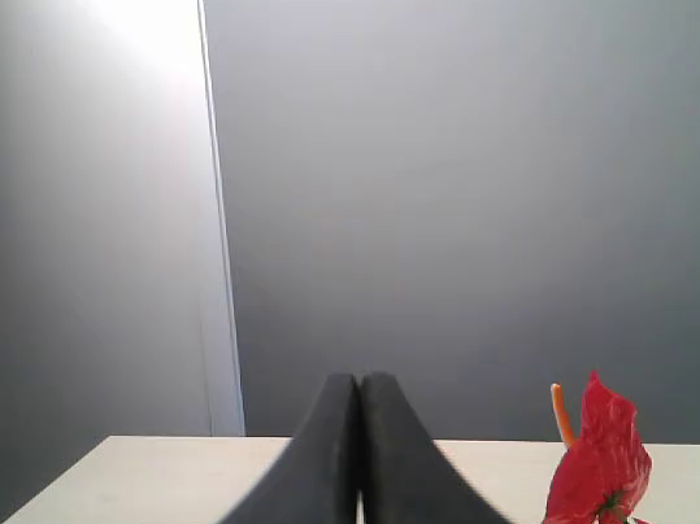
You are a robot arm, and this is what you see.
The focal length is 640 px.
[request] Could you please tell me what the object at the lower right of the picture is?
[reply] It looks like a red artificial flower or leaf-like decoration with an orange stalk.
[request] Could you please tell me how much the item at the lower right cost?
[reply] I'm sorry, but its price can't be told from the photo.
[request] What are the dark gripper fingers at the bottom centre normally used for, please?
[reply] Grasping and holding objects.
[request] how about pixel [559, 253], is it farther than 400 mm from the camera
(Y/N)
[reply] Y
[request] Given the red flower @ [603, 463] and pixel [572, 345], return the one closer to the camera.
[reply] The red flower @ [603, 463]
